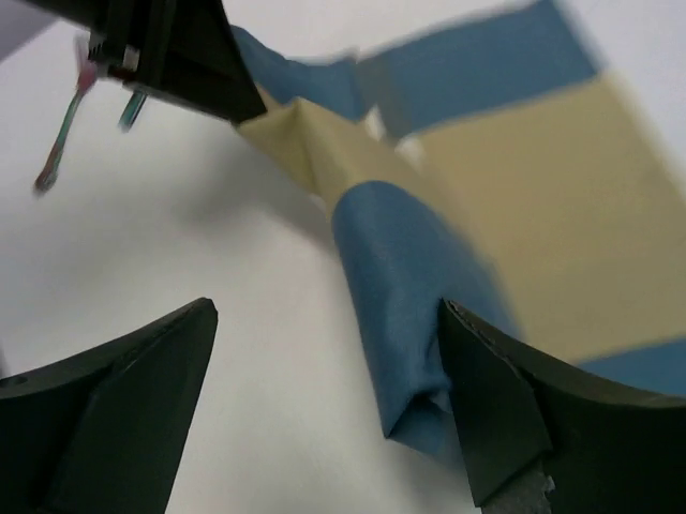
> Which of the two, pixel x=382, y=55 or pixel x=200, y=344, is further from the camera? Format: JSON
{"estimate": "pixel x=382, y=55"}
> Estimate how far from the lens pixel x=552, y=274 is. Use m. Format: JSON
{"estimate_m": 0.275}
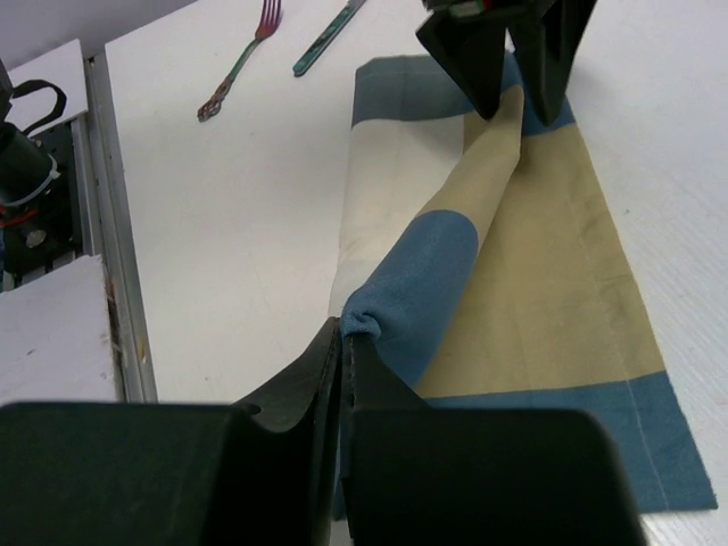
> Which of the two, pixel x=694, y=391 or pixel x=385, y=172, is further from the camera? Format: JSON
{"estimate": "pixel x=385, y=172"}
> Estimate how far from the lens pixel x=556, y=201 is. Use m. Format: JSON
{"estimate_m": 0.309}
